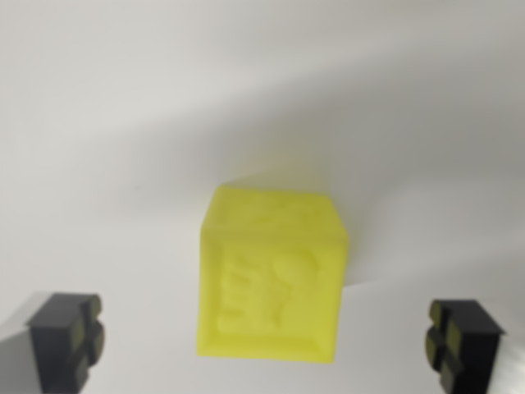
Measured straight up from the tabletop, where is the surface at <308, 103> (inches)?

0.0

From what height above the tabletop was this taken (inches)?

7.5

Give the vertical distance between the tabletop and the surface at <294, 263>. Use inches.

2.0

